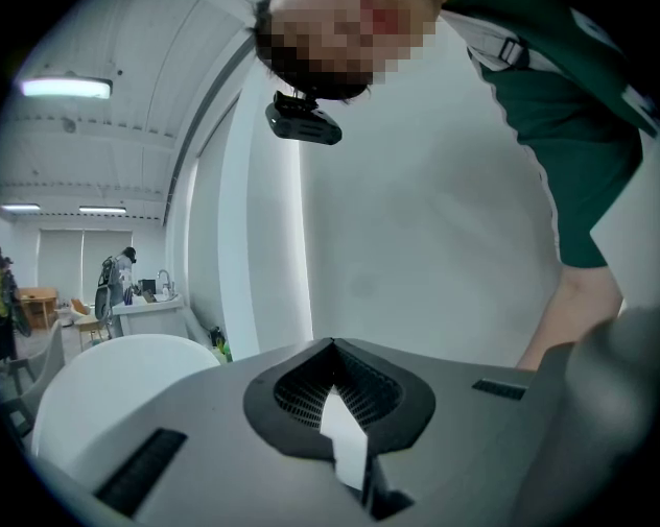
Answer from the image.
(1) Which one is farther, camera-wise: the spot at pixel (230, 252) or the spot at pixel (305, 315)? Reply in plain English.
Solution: In terms of distance to the camera, between the spot at pixel (230, 252) and the spot at pixel (305, 315) the larger belongs to the spot at pixel (305, 315).
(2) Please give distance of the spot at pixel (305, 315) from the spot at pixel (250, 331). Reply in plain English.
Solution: The 3D distance between the spot at pixel (305, 315) and the spot at pixel (250, 331) comes to 158 millimetres.
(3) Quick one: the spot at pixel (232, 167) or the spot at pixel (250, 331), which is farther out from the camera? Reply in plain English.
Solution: Out of the spot at pixel (250, 331) and the spot at pixel (232, 167), the one further from the camera is the spot at pixel (232, 167).
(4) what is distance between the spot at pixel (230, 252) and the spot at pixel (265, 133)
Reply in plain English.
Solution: The estimated distance from the spot at pixel (265, 133) to the spot at pixel (230, 252) is 370 millimetres.
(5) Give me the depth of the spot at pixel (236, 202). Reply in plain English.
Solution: The depth of the spot at pixel (236, 202) is 360 millimetres.
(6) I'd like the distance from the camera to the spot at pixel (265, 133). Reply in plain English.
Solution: From the viewpoint of this photo, the spot at pixel (265, 133) is 373 millimetres away.
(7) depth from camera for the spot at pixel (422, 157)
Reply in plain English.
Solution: From the lens, the spot at pixel (422, 157) is about 274 millimetres away.
